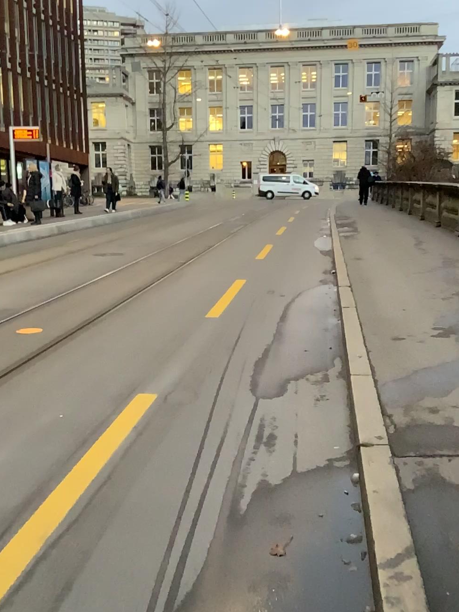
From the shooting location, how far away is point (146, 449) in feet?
13.4

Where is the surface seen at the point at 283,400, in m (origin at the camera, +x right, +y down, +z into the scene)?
(0.35, 0.62, 4.88)

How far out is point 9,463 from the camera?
13.0 ft

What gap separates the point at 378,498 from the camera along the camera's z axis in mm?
3291

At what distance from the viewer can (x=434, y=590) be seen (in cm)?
250

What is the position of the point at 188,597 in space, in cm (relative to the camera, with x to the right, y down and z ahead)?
(-15, 104, 264)

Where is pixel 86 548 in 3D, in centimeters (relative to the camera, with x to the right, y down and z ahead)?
(-58, 98, 301)

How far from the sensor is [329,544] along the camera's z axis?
299 centimetres

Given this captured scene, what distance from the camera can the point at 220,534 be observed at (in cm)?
312

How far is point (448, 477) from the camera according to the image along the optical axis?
11.2 ft

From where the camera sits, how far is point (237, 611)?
255 centimetres

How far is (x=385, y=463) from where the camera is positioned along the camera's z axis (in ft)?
11.9
